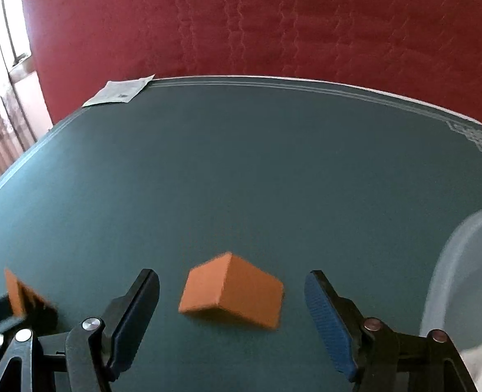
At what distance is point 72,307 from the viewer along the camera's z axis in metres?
0.134

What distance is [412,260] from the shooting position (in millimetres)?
138

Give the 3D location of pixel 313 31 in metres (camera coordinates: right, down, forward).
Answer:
(0.122, -0.274, 0.345)

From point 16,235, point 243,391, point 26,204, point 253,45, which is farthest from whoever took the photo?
point 253,45

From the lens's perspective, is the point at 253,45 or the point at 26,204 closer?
the point at 26,204

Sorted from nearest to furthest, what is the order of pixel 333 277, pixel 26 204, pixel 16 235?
pixel 333 277 < pixel 16 235 < pixel 26 204

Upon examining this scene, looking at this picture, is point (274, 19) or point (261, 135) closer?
point (261, 135)

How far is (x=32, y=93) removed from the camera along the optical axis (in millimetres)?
1133

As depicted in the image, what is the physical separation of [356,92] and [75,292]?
406 mm

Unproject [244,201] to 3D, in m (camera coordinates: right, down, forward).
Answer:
(0.003, 0.004, 0.191)

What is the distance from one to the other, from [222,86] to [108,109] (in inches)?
7.82

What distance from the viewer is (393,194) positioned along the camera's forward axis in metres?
0.181

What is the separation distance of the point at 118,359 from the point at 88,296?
10.7 cm

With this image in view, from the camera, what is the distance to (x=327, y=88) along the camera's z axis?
33.6 centimetres

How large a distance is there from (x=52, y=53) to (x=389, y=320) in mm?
874

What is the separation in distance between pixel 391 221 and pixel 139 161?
9.26 inches

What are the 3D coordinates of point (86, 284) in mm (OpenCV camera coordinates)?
(-109, 62, 147)

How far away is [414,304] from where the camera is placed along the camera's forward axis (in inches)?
4.60

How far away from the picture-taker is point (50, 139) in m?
0.336

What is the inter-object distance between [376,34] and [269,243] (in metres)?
0.390

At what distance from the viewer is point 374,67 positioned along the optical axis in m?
0.349

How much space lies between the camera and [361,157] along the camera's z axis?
0.217 m

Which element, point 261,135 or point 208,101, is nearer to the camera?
point 261,135
